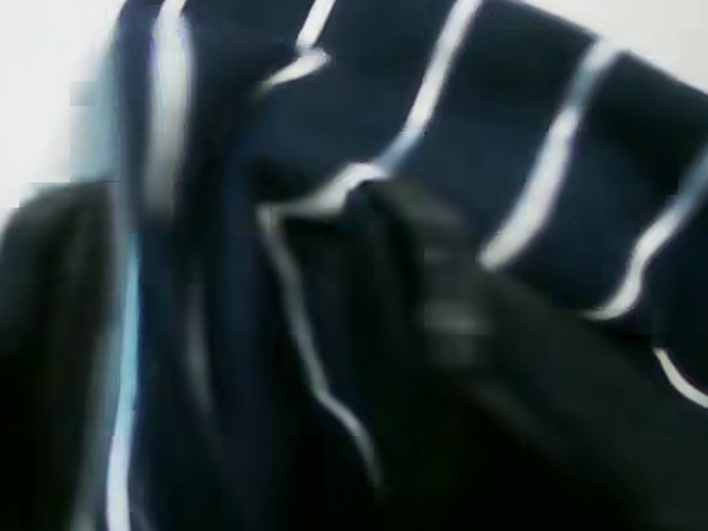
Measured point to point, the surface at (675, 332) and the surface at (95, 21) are 14 cm apart.
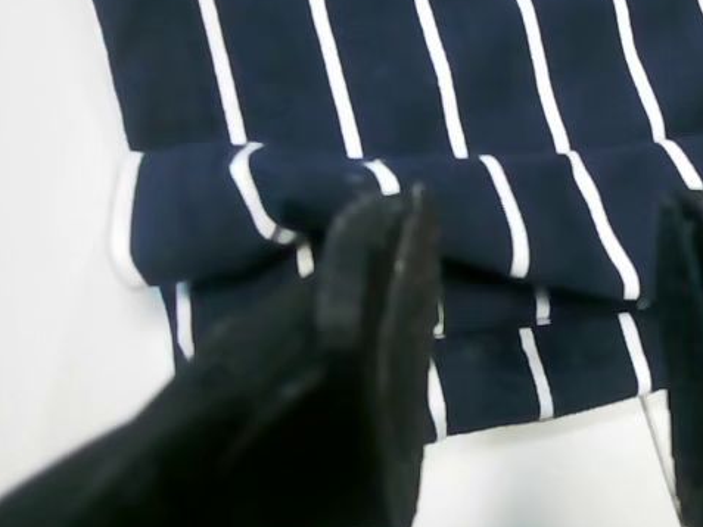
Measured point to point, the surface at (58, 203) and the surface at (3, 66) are 4 cm apart.
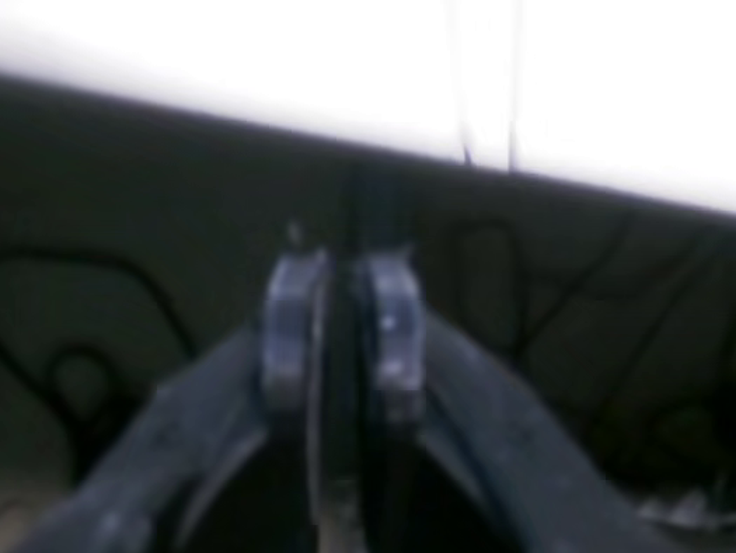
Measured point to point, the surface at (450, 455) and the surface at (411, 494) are 1 cm apart.
